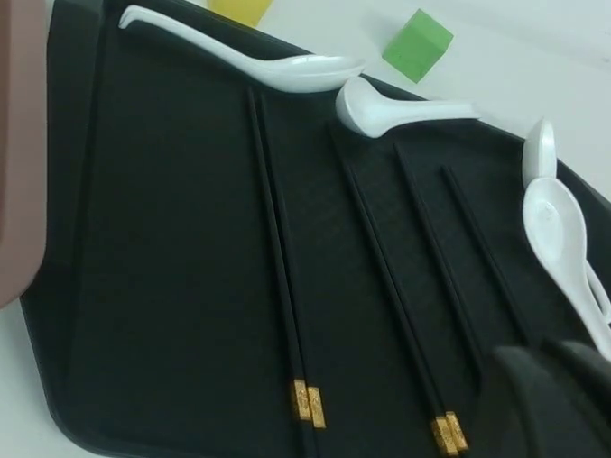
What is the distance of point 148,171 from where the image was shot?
41.6 cm

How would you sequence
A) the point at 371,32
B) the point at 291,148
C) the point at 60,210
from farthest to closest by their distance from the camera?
1. the point at 371,32
2. the point at 291,148
3. the point at 60,210

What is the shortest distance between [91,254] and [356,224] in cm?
17.6

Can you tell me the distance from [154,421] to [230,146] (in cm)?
18.1

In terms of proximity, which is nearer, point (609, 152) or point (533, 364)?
point (533, 364)

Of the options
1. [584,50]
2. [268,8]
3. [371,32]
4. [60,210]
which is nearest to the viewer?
[60,210]

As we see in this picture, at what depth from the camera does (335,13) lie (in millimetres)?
637

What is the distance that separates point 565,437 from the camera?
9.7 cm

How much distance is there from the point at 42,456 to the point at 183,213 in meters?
0.148

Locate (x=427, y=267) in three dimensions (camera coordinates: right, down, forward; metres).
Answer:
(0.071, 0.022, 0.493)

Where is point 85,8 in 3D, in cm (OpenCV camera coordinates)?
(-12.5, -12.6, 45.2)

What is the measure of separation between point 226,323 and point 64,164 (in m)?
0.109

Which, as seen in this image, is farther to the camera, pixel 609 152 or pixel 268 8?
pixel 609 152

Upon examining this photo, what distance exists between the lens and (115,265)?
370mm

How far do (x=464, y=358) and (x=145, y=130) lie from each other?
0.707ft

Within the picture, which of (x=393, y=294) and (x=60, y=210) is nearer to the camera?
(x=60, y=210)

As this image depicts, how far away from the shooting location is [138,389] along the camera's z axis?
0.342 meters

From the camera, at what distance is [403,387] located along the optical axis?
431mm

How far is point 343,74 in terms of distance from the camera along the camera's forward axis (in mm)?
535

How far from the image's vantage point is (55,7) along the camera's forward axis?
0.444 meters

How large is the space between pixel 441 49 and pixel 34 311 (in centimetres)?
40.4

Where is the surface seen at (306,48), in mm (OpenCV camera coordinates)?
(1, -130, 584)

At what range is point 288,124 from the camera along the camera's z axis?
0.506 metres
